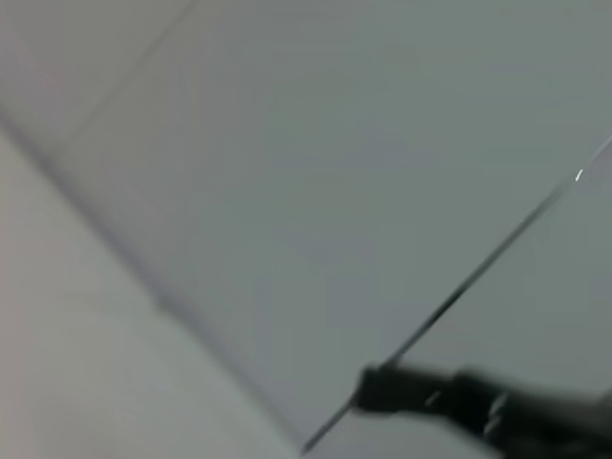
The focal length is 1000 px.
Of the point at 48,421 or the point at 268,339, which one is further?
the point at 268,339

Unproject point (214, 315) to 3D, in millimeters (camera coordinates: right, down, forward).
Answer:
(-79, 75, 878)

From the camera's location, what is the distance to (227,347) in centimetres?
87.1

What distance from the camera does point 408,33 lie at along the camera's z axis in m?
0.851

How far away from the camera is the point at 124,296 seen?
0.829 meters

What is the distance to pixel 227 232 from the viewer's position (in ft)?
2.896

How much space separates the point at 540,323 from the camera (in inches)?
31.21

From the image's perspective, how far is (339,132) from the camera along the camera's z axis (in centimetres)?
86.1

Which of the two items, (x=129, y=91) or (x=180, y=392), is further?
(x=129, y=91)

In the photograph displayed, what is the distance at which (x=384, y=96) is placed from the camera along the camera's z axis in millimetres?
852

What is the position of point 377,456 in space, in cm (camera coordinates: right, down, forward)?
(5.9, 18.8, 82.1)

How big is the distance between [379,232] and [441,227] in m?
0.054

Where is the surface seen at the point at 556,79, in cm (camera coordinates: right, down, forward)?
(20.4, -12.2, 80.8)

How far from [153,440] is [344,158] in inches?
12.57

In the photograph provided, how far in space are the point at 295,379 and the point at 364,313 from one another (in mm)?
82

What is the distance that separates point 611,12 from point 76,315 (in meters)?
0.477

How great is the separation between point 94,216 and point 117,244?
3.5 centimetres

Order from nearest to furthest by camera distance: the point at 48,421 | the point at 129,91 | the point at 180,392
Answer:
the point at 48,421
the point at 180,392
the point at 129,91

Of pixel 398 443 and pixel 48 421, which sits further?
pixel 398 443

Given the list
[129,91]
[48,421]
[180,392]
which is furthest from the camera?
[129,91]

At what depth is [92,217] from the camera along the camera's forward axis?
924 mm

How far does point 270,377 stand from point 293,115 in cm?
22.7

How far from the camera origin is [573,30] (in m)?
0.809
